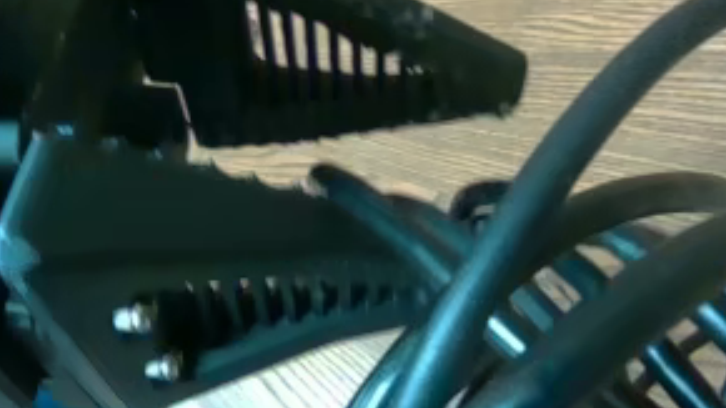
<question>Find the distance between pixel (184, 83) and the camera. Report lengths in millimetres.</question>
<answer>About 171 mm.</answer>
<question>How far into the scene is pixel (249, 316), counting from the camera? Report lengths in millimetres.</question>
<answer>Roughly 145 mm.</answer>
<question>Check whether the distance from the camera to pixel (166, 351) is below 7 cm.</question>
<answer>no</answer>
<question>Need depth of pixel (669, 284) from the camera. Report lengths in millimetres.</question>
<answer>77 mm from the camera.</answer>
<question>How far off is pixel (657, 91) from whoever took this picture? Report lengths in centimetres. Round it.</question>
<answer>Depth: 39 cm.</answer>
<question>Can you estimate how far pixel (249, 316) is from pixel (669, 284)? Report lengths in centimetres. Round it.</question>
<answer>Straight line: 8 cm.</answer>
